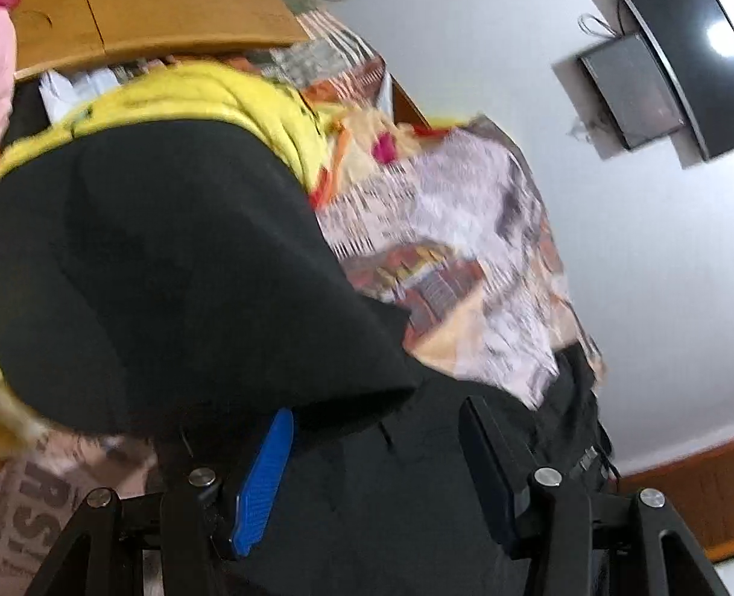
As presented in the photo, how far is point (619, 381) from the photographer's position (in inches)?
60.97

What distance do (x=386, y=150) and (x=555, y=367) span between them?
0.378 metres

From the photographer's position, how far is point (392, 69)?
1.274 meters

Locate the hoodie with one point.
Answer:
(165, 260)

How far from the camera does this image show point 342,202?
0.376m

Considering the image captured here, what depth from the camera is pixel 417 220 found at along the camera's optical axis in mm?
470

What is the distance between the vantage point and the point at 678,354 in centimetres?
132.4

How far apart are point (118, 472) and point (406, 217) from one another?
0.411 metres

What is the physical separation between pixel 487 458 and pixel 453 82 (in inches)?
57.33

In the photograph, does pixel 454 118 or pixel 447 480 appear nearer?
pixel 447 480

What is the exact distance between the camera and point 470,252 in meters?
0.508

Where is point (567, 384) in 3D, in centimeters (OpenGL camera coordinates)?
(26.0, -11.1, -42.2)

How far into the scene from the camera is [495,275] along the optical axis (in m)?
0.530

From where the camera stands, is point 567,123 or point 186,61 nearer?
point 186,61

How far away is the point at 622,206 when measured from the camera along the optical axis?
1176 millimetres

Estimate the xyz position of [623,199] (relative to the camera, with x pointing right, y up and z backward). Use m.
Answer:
(1.000, 0.400, -1.159)

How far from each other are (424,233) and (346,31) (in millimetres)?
637

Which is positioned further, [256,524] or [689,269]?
[689,269]
